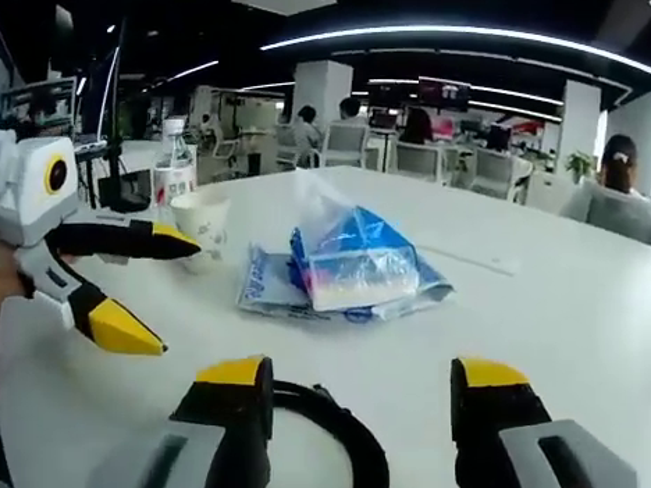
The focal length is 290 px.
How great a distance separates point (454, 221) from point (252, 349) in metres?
0.505

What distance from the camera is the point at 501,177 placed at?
8.402 feet

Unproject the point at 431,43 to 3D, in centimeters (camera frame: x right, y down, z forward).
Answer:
(173.9, -342.1, 392.0)

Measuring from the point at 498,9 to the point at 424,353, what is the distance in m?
4.410

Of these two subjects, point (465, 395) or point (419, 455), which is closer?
point (465, 395)

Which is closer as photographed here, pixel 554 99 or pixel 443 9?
pixel 443 9

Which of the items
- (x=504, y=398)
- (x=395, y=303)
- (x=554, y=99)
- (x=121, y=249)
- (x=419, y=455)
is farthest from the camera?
(x=554, y=99)

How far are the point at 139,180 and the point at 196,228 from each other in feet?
5.845

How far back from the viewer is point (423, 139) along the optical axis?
2.527 metres

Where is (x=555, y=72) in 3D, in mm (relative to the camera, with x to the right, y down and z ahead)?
(4072, -3080, 3382)

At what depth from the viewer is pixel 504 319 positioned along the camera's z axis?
269 mm

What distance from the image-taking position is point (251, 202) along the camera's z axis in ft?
2.061

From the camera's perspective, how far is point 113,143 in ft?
2.226

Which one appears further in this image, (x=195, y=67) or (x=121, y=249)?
(x=195, y=67)

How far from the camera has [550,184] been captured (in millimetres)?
2443

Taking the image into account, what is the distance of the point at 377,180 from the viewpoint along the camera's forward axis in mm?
956

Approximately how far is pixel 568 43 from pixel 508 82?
1660 mm

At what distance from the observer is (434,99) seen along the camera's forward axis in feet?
11.209

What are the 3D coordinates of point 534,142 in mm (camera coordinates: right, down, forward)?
(3689, -1793, 4029)

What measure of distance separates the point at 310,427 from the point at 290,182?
0.730 metres

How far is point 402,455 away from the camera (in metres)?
0.142

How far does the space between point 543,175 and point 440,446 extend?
3375 mm

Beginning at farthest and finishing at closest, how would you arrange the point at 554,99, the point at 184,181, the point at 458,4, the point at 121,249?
the point at 554,99 → the point at 458,4 → the point at 184,181 → the point at 121,249
